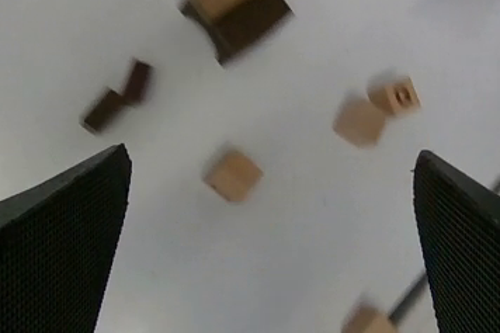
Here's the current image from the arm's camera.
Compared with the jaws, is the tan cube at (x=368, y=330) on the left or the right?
right
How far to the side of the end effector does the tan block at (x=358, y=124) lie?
right 0.060 meters
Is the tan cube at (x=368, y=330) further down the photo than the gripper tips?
yep
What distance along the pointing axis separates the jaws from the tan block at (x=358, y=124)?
0.188 meters
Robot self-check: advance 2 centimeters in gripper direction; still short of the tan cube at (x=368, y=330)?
yep
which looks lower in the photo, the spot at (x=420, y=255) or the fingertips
the spot at (x=420, y=255)
